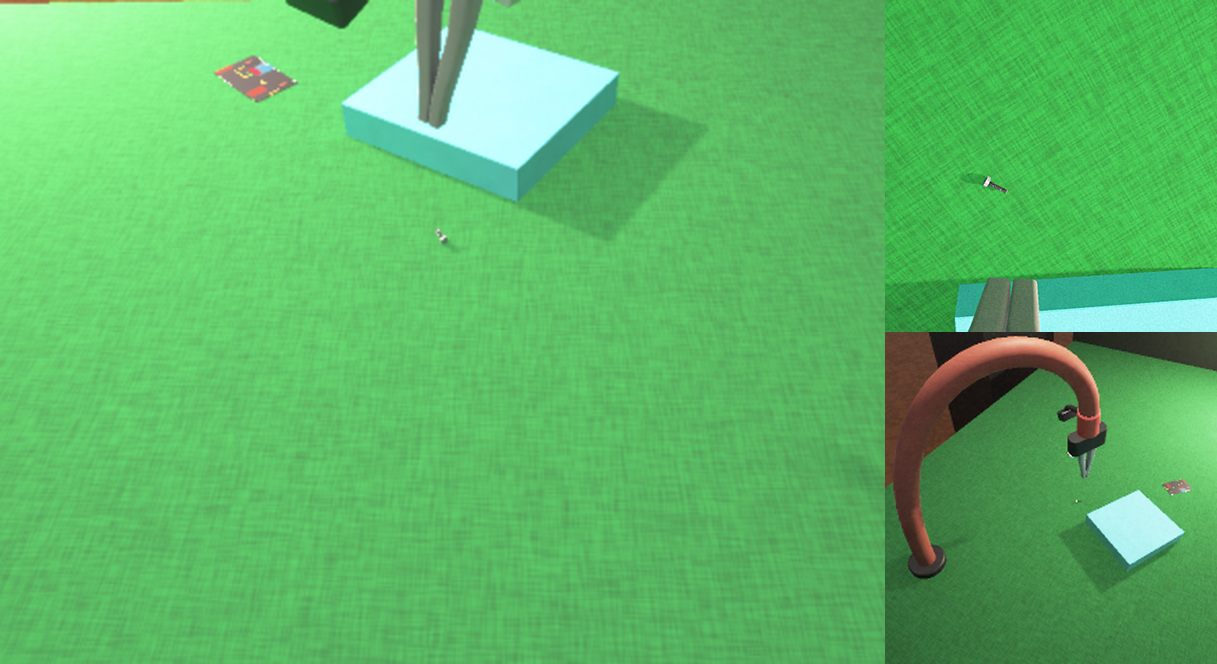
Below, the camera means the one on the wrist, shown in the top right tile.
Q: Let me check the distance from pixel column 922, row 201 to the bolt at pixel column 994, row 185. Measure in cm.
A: The Euclidean distance from pixel column 922, row 201 to the bolt at pixel column 994, row 185 measures 4.9 centimeters.
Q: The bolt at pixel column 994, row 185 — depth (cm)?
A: The depth of the bolt at pixel column 994, row 185 is 25.3 centimeters.
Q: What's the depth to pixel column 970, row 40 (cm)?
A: The distance from the camera to pixel column 970, row 40 comes out to 22.8 centimeters.
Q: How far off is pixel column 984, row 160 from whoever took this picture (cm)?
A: Pixel column 984, row 160 is at a depth of 25.2 centimeters.
